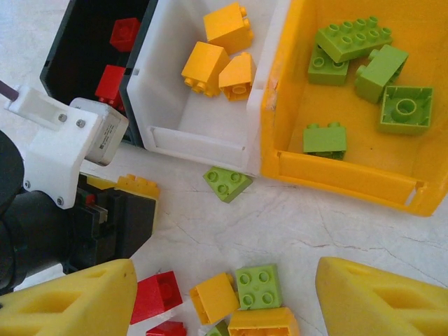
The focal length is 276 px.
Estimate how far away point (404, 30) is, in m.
0.24
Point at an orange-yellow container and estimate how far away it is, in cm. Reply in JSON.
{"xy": [343, 178], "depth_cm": 19.5}
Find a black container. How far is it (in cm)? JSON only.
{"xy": [84, 42], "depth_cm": 30.9}
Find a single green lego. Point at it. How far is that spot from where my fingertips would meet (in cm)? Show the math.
Where the fingertips would meet: at (225, 272), depth ≈ 9.3 cm
Single green lego: at (227, 184), depth ≈ 24.8 cm
Ahead = object depth - fingertip depth = 24.8 - 9.3 = 15.5 cm
Right of the fingertips ≈ 0.5 cm
Down from the fingertips ≈ -2.1 cm
Distance = sqrt(ahead^2 + right^2 + down^2) = sqrt(15.5^2 + 0.5^2 + (-2.1)^2) = 15.6 cm
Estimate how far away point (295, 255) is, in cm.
23.3
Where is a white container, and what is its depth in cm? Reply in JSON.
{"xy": [189, 143], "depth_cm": 24.6}
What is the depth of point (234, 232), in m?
0.26
